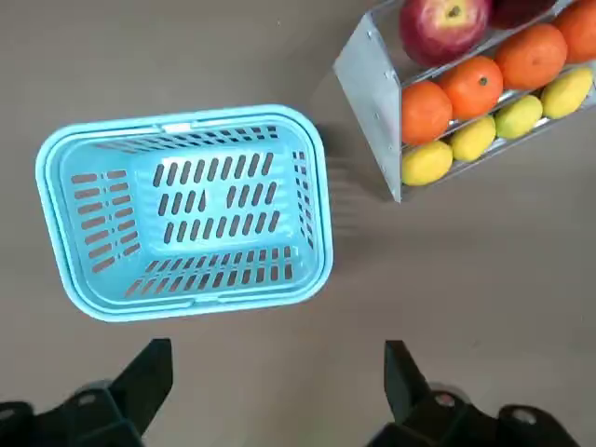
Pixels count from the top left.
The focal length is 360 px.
How far laterally do the gripper fingers have to travel to be aligned with the fruit located at (472, 84) (inches)? A rough figure will do.
8 inches to the right
How far is the fruit located at (472, 84) in front of your fingers, counting only the direction they point (inches)? A rough figure will do.
12 inches
